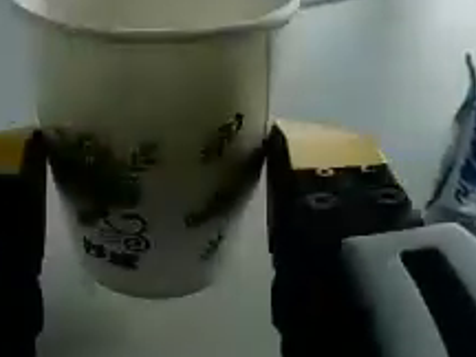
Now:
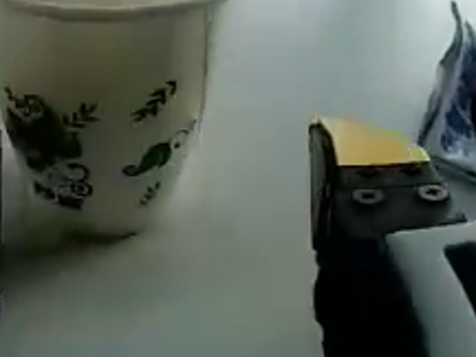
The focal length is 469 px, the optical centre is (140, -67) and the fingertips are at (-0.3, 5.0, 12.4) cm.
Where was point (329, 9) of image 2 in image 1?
[348, 60]
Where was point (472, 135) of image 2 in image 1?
out of view
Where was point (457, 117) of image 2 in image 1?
[471, 170]
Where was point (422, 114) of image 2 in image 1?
[437, 170]
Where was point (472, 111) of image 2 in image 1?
out of view
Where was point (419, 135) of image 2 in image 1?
[434, 190]
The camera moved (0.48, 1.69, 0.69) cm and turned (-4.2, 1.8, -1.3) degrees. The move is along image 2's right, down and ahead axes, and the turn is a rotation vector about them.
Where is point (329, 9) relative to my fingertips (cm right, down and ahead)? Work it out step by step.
Match in image 1: (348, 60)
Lens distortion: too large to triangulate
Depth ≈ 26.9 cm
Right of the camera ≈ 11.6 cm
Down from the camera ≈ 4.7 cm
Offset = (right, down, depth) − fingertips = (11.6, 4.7, 26.9) − (-0.3, 5.0, 12.4) = (11.9, -0.3, 14.5) cm
Would the fingertips close on that exact spot? no
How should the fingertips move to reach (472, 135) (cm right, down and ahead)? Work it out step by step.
Match in image 1: out of view, so can't triangulate
Depth ≈ 13.3 cm
Right of the camera ≈ 12.7 cm
Down from the camera ≈ 7.7 cm
Offset = (right, down, depth) − fingertips = (12.7, 7.7, 13.3) − (-0.3, 5.0, 12.4) = (13.0, 2.7, 0.9) cm
Would the fingertips close on that exact spot? no
